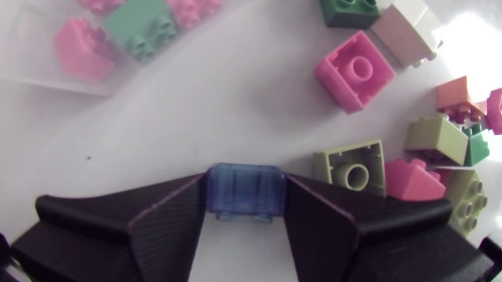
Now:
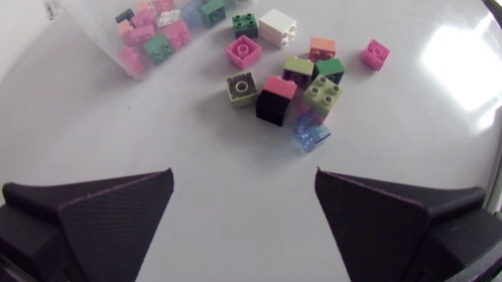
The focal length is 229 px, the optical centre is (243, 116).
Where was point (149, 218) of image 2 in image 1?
on the gripper
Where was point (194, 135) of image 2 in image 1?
[230, 249]
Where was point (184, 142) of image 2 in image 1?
[211, 259]
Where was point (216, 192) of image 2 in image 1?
out of view
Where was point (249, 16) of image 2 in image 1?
out of view
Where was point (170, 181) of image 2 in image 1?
on the gripper
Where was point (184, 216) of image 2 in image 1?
out of view
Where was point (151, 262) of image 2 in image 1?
out of view
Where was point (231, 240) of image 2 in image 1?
out of view
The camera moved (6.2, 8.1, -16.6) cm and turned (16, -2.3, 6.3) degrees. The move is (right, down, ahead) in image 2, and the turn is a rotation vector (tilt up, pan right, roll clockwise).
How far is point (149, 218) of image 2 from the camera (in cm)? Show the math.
In image 1: it moves with the camera, so can't triangulate
Depth by eye ≈ 7.9 cm
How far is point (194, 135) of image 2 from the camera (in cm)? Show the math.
In image 1: (230, 249)
Lens distortion: too large to triangulate
Depth by eye ≈ 25.3 cm
